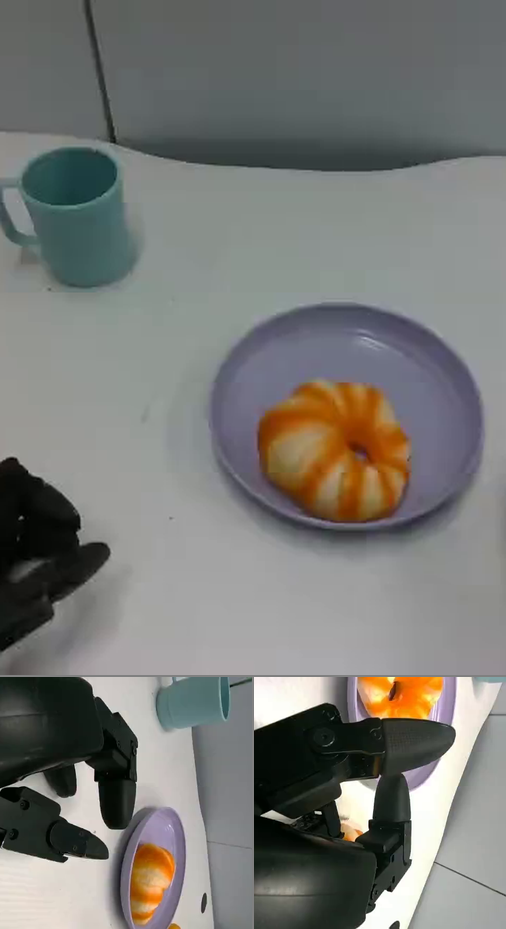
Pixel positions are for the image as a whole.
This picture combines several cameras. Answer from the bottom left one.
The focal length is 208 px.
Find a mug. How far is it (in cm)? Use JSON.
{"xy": [193, 700], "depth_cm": 27.5}
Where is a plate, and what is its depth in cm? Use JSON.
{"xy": [156, 830], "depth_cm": 32.3}
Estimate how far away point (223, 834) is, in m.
0.535
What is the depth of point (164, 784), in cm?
35.7
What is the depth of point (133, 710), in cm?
27.7
